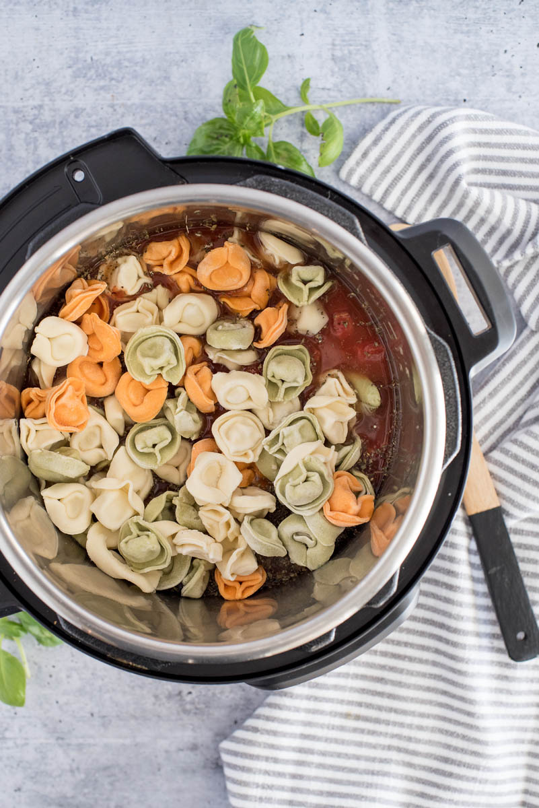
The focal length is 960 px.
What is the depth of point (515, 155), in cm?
54.6
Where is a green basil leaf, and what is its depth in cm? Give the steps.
Position in the image: (248, 59)
Edge pixels: (248, 91), (249, 25)
Apparent size = sqrt((249 - 248)**2 + (91 - 25)**2) = 66 px
True size ~ 3.4 cm
Depth = focal length * true size / apparent size = 960 * 3.4 / 66 = 49.5 cm
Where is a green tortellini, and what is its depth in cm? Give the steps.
Position in the image: (155, 355)
Edge pixels: (126, 345), (185, 365)
Apparent size = sqrt((185 - 126)**2 + (365 - 345)**2) = 62 px
True size ~ 3.2 cm
Depth = focal length * true size / apparent size = 960 * 3.2 / 62 = 49.5 cm
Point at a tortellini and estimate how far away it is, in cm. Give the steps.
Position in the image: (334, 407)
Edge pixels: (332, 371), (335, 444)
Apparent size = sqrt((335 - 332)**2 + (444 - 371)**2) = 73 px
True size ~ 3.9 cm
Depth = focal length * true size / apparent size = 960 * 3.9 / 73 = 51.3 cm
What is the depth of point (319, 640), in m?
0.47
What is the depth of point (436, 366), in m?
0.46
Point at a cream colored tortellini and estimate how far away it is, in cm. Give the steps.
Position in the image: (114, 560)
Edge pixels: (88, 533), (153, 591)
Apparent size = sqrt((153 - 88)**2 + (591 - 533)**2) = 87 px
True size ~ 4.6 cm
Depth = focal length * true size / apparent size = 960 * 4.6 / 87 = 50.8 cm
